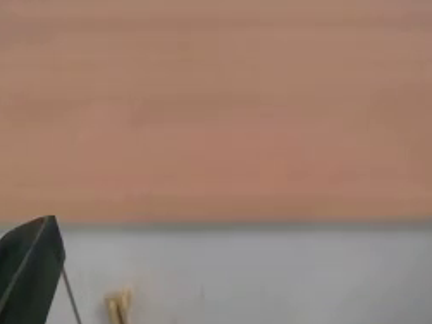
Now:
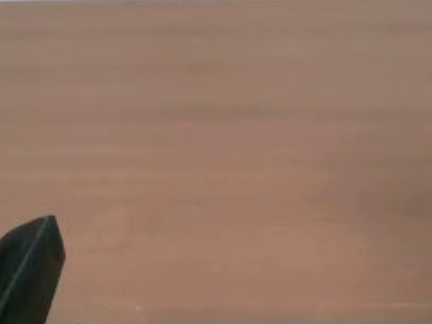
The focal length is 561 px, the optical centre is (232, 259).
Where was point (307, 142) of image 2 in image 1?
[314, 46]
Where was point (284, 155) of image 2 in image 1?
[289, 58]
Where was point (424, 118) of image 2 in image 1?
out of view
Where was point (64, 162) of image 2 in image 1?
[40, 66]
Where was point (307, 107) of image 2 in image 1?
[313, 16]
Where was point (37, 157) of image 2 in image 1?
[10, 62]
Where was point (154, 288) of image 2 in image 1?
[137, 181]
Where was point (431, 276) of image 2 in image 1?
out of view
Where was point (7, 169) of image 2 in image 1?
out of view
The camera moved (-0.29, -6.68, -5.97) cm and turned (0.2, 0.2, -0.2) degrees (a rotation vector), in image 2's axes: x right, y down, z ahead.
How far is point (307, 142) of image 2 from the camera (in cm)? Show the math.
Match in image 1: (314, 46)
Lens distortion: small
With the camera's turn undone = (314, 46) rotated by (-0.2, -0.2, 0.2) degrees = (313, 49)
Disparity in y = 49 - 142 = -93 px
Pixels from centre = 49 - 259 = -210 px
Depth = (focal length * move down - pixels from centre * move ahead) / disparity = (561 * (-6.68) - (-210) * (-5.97)) / (-93) = (-3747.48 - 1253.7) / (-93) = -5001.18 / (-93) = 53.8 cm
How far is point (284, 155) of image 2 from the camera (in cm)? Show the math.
Match in image 1: (289, 58)
Lens distortion: small
With the camera's turn undone = (289, 58) rotated by (-0.2, -0.2, 0.2) degrees = (288, 60)
Disparity in y = 60 - 155 = -95 px
Pixels from centre = 60 - 259 = -199 px
Depth = (focal length * move down - pixels from centre * move ahead) / disparity = (561 * (-6.68) - (-199) * (-5.97)) / (-95) = (-3747.48 - 1188.03) / (-95) = -4935.51 / (-95) = 52.0 cm
